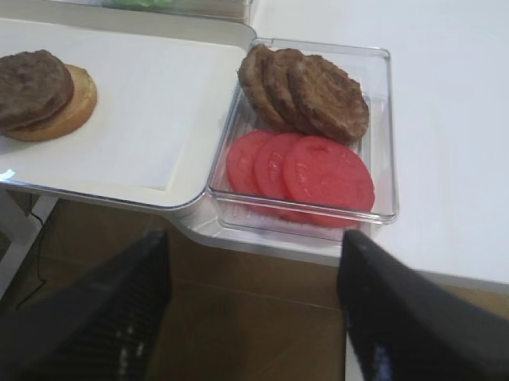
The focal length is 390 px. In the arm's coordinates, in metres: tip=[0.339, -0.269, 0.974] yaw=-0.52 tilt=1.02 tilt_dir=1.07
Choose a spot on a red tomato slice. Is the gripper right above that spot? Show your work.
Red tomato slice: pixel (324, 174)
Where the gripper would land: (261, 364)
Gap right in the picture ≈ 0.052 m
Gap up in the picture ≈ 0.133 m
Picture right, in the arm's axes = (cos(yaw), sin(yaw)) = (cos(-0.52), sin(-0.52)) = (0.868, -0.497)
Picture up, in the arm's axes = (-sin(yaw), cos(yaw)) = (0.497, 0.868)
Move = gap right × picture right + gap up × picture up = 0.052 × (0.868, -0.497) + 0.133 × (0.497, 0.868) = (0.111, 0.090) m
Goal = tip + move = (0.339, -0.269) + (0.111, 0.090) = (0.450, -0.179) m
Length of the move = √(0.111² + 0.090²) = 0.143 m
Lined up (within 0.02 m)? 0.143 ≥ 0.02, so no
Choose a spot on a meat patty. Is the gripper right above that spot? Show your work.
Meat patty: pixel (36, 81)
Where the gripper would land: (261, 364)
Gap right in the picture ≈ -0.199 m
Gap up in the picture ≈ 0.226 m
Picture right, in the arm's axes = (cos(yaw), sin(yaw)) = (cos(-0.52), sin(-0.52)) = (0.868, -0.497)
Picture up, in the arm's axes = (-sin(yaw), cos(yaw)) = (0.497, 0.868)
Move = gap right × picture right + gap up × picture up = -0.199 × (0.868, -0.497) + 0.226 × (0.497, 0.868) = (-0.060, 0.295) m
Goal = tip + move = (0.339, -0.269) + (-0.060, 0.295) = (0.279, 0.026) m
Length of the move = √((-0.060)² + 0.295²) = 0.301 m
Lined up (within 0.02 m)? 0.301 ≥ 0.02, so no
